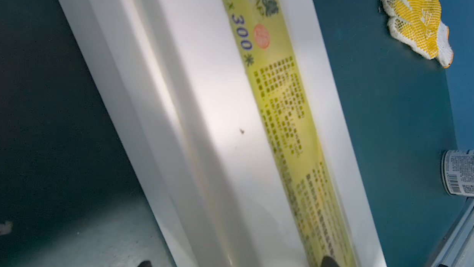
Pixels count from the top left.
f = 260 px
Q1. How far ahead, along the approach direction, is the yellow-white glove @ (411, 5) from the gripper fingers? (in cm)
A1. 32.9 cm ahead.

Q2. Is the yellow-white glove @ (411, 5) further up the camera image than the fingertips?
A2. Yes.

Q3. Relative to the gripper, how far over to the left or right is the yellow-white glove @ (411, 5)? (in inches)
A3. About 10.0 in to the right.

